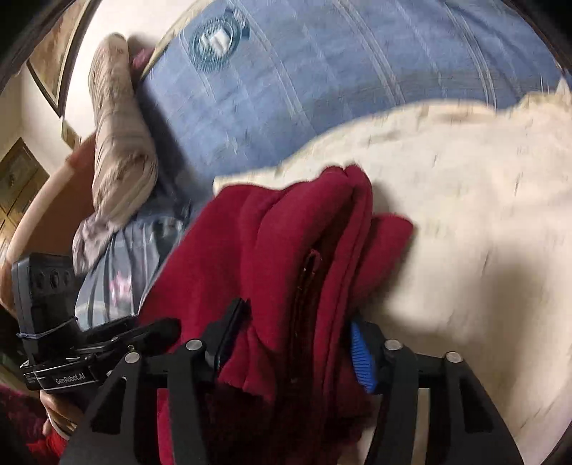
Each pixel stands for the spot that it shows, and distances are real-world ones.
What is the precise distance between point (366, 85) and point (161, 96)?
1.552 ft

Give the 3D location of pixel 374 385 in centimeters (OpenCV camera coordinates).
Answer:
(2.9, 4.9, 6.0)

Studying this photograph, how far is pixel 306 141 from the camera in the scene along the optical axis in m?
0.338

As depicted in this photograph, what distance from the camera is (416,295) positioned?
118mm

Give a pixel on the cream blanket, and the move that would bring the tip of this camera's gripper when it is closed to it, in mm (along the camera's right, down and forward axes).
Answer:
(465, 200), offset (137, -70, 1)

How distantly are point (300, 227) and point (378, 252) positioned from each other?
5.4 cm

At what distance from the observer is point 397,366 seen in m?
0.060

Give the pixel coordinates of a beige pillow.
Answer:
[118,143]

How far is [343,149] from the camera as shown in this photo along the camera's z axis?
293 millimetres

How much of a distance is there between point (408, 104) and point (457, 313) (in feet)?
0.935

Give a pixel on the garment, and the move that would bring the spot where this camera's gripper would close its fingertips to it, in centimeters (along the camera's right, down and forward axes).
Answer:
[286, 250], offset (-0.3, -3.3, -1.6)

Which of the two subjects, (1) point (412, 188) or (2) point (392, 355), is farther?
(1) point (412, 188)

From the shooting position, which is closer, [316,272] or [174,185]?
[316,272]

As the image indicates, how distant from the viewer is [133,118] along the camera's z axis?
37.1cm

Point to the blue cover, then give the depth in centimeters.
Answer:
[322,64], 24.8 centimeters

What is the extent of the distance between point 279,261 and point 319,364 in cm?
5.5

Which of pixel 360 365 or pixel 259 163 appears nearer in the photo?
pixel 360 365

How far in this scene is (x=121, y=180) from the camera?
0.360 meters

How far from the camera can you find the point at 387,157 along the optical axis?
231mm

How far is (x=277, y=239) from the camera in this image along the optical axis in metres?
0.122

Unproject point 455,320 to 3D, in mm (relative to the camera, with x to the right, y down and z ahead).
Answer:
(93, 43, 92)
